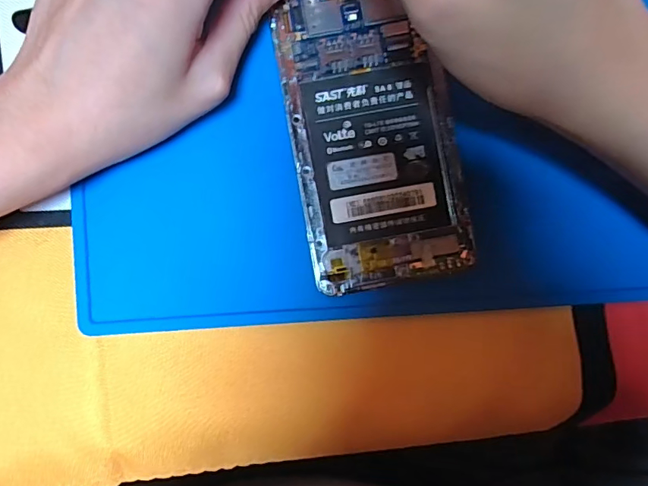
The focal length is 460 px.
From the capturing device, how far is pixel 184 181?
0.669ft

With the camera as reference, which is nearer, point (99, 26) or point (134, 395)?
point (99, 26)

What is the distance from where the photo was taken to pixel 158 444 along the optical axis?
0.653 feet

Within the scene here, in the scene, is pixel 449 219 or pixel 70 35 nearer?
pixel 70 35

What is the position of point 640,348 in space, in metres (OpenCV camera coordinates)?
(0.140, 0.048, 0.223)

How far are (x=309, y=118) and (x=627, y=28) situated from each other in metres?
0.112

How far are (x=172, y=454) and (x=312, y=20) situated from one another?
0.206 metres

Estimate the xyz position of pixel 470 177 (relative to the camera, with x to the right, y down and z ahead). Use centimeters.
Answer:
(6.3, -2.9, 21.2)

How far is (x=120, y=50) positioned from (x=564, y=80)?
0.480ft

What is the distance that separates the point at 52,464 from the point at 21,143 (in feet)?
0.466

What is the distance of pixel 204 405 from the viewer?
0.196m

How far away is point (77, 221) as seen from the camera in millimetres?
193

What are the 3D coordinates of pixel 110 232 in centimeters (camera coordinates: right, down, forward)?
(-9.6, -0.5, 19.6)

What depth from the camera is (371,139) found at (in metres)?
0.207

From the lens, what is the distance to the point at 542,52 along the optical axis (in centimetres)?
15.2

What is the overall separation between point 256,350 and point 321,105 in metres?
0.112

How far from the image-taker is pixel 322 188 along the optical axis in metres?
0.204

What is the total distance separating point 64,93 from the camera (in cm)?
15.6

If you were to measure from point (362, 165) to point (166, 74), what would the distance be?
3.51 inches

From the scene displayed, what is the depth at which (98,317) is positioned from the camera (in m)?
0.194

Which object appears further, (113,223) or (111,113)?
(113,223)
